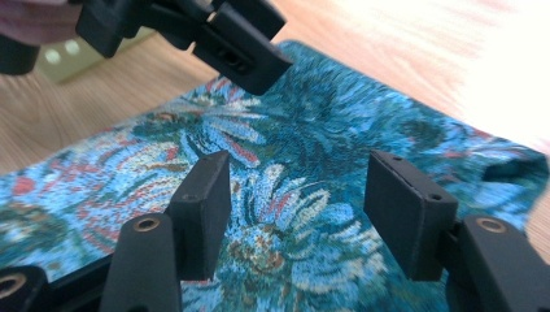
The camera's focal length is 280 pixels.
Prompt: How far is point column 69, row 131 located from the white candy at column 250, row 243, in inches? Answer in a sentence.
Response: I can't see the white candy here.

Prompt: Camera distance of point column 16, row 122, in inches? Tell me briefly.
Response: Roughly 8.1 inches.

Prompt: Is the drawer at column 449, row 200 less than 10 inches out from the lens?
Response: I'd need a view that shows the drawer, and this one doesn't.

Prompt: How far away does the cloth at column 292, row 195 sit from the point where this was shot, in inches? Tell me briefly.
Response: Approximately 5.8 inches.

